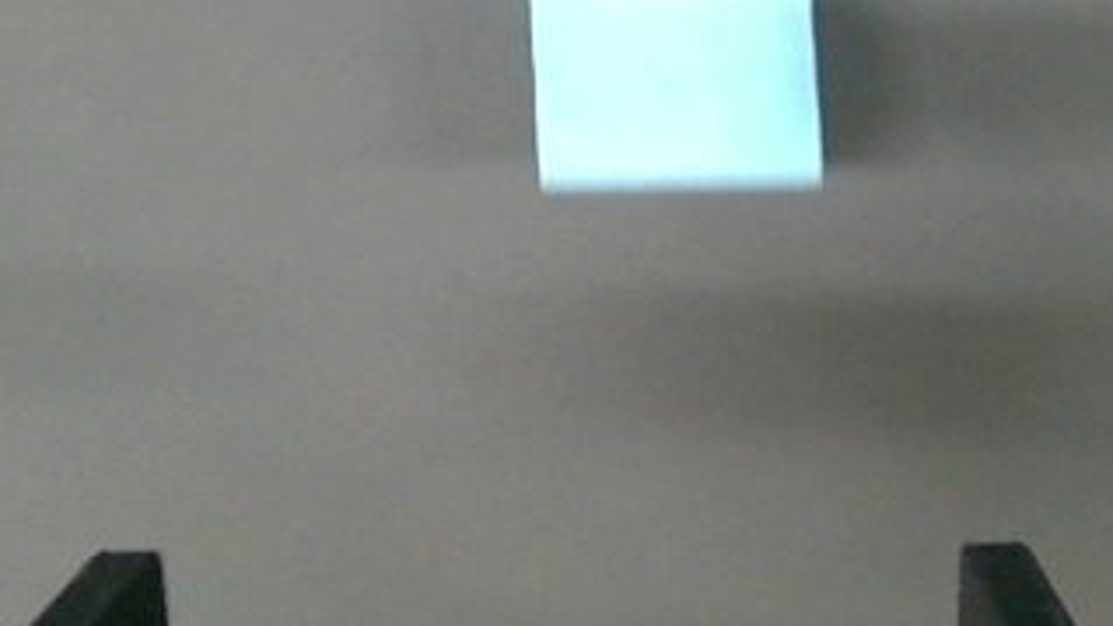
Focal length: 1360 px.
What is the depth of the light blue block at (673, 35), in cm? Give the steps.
True span ≈ 5.9 cm
Endpoints: (535, 39), (811, 32)
Span in the image = √((811 − 535)² + (39 − 32)²) = 276 px
Distance = focal length × true span / span in the image = 1360 × 5.9 / 276 = 29.1 cm
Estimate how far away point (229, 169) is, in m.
0.36
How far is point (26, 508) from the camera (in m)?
0.39
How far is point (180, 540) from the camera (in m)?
0.39
